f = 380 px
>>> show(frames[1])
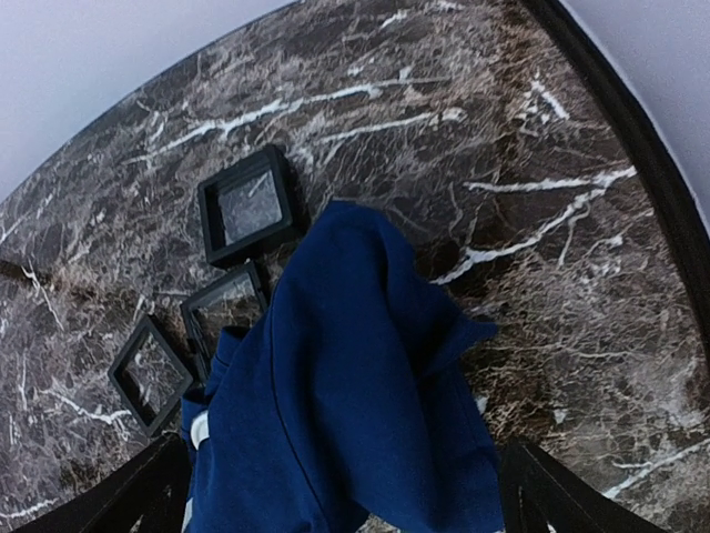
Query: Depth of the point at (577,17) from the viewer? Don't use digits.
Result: twenty-six centimetres
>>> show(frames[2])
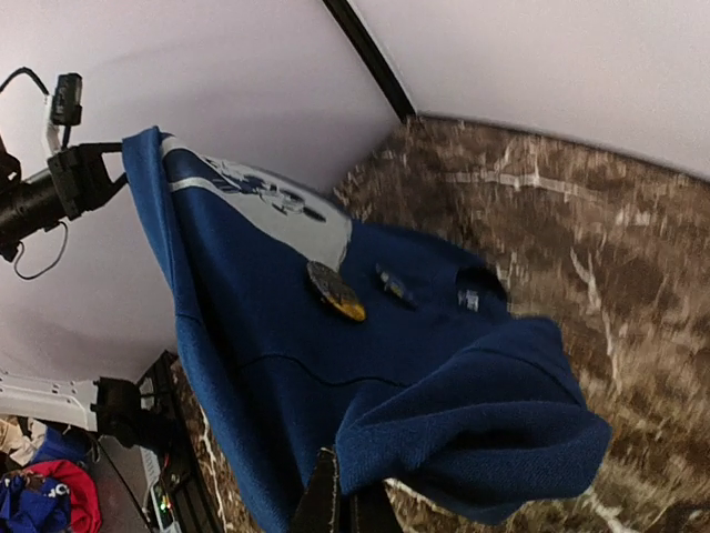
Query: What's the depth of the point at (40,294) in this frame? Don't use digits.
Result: fifty-six centimetres
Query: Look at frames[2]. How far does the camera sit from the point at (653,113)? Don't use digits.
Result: thirty-three centimetres
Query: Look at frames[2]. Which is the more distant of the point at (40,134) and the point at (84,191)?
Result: the point at (40,134)
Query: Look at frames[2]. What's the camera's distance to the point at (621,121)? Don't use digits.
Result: thirty-eight centimetres
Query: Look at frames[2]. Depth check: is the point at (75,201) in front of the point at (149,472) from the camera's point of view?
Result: yes
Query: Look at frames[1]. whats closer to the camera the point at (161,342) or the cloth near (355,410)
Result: the cloth near (355,410)
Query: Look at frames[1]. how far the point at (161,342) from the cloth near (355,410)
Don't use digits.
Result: seventeen centimetres
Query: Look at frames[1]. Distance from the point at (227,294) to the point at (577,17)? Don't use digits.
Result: forty centimetres
